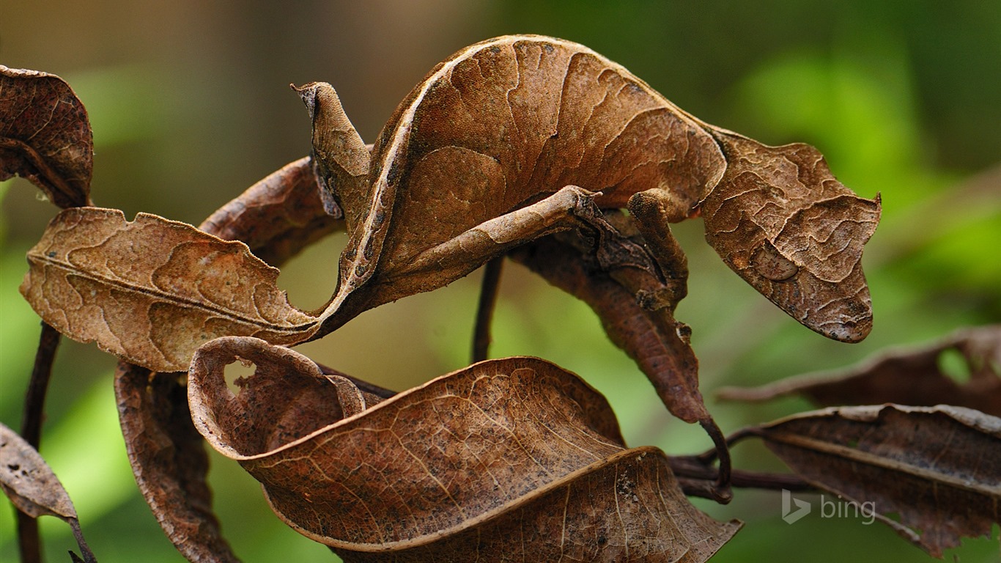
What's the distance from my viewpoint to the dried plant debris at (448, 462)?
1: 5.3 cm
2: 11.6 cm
2
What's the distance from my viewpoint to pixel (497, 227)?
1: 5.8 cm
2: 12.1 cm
2
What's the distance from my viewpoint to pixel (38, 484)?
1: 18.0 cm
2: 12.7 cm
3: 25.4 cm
2
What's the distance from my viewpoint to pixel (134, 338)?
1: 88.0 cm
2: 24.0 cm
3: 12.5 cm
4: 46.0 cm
3
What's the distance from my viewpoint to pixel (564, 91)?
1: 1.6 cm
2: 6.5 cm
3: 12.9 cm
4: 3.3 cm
3
